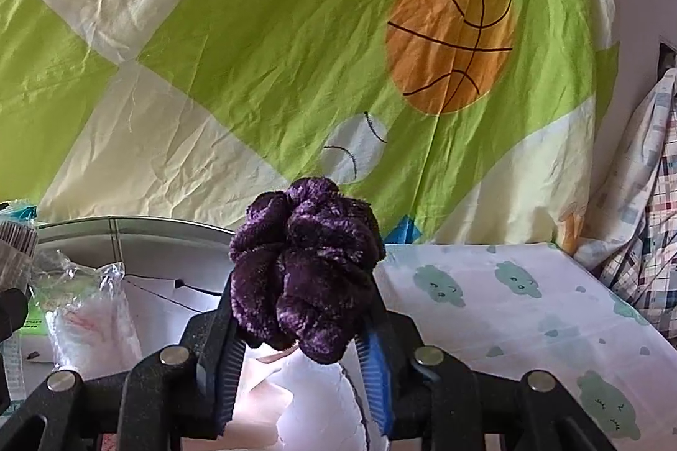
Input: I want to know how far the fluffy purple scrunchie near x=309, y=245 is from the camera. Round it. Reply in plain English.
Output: The fluffy purple scrunchie near x=309, y=245 appears at a camera distance of 0.11 meters.
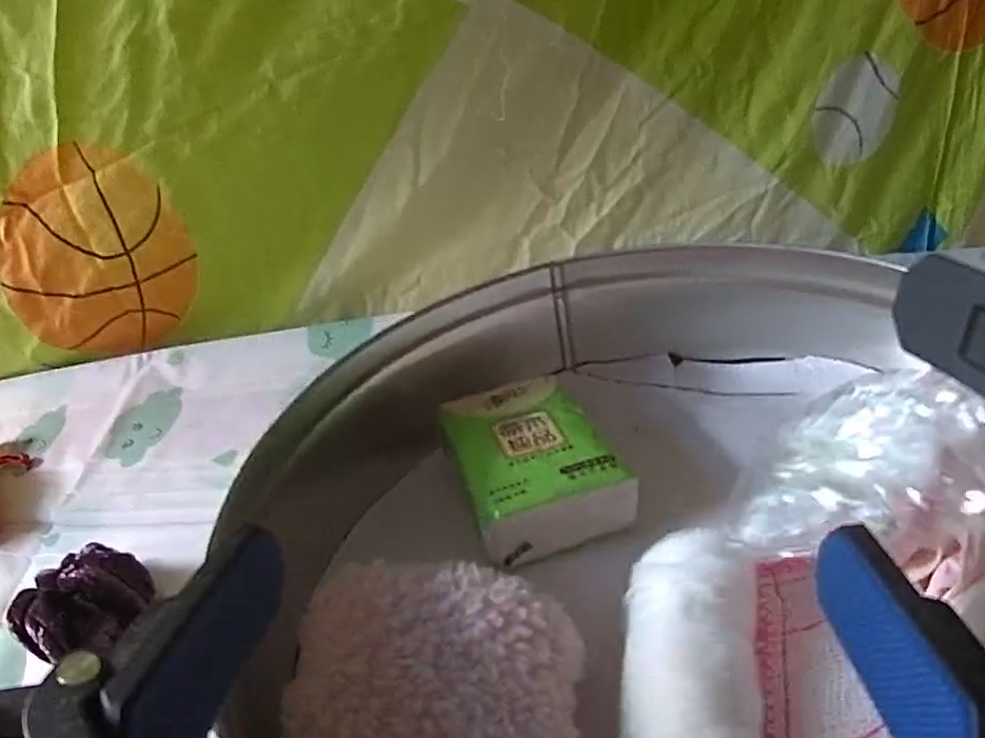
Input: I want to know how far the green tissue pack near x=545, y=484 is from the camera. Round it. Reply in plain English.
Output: The green tissue pack near x=545, y=484 appears at a camera distance of 0.20 meters.
